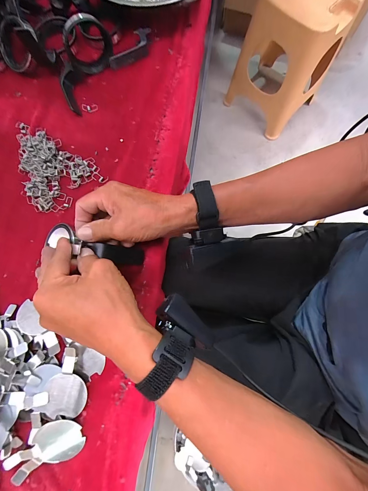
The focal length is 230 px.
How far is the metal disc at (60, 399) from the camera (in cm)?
29.2
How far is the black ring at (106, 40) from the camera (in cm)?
36.7
